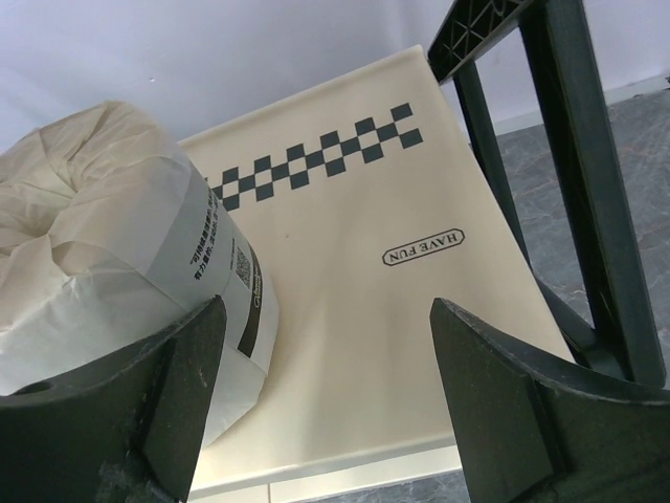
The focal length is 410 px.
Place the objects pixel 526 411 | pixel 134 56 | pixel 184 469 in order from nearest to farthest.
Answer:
pixel 526 411 < pixel 184 469 < pixel 134 56

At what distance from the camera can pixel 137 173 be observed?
0.13 metres

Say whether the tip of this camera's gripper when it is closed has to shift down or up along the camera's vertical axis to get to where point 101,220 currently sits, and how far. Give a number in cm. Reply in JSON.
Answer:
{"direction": "up", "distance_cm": 3.0}

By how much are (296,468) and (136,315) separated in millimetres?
98

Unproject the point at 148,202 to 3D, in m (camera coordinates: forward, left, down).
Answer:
(0.125, 0.057, -0.015)

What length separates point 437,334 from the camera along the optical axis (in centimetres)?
14.4

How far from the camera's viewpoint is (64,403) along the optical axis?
0.202ft

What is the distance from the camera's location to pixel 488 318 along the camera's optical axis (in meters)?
0.18

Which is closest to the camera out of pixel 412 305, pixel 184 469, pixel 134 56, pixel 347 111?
pixel 184 469

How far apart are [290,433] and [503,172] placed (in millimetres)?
215

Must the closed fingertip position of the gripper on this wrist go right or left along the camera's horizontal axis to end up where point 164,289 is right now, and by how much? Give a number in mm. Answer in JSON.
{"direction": "left", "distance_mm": 50}

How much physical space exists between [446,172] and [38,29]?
0.44 meters

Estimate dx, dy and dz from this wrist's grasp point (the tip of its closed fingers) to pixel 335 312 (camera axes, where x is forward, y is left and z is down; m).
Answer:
(0.054, -0.003, 0.009)

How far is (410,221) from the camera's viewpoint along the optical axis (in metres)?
0.21

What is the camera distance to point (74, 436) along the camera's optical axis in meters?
0.06

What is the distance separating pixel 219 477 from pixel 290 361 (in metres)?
0.06

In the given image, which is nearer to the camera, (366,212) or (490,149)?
(366,212)

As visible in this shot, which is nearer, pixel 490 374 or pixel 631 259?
pixel 490 374

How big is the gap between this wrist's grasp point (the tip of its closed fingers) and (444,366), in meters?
0.04

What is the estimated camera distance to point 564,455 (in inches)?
2.58

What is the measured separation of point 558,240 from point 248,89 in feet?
1.24

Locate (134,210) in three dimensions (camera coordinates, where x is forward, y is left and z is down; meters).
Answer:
(0.121, 0.059, -0.013)

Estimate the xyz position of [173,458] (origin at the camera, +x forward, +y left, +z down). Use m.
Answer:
(0.101, 0.040, 0.051)

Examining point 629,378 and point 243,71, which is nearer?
point 629,378

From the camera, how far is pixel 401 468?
34.3 centimetres

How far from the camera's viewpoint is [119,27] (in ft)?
1.33

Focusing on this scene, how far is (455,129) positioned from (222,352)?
0.578ft
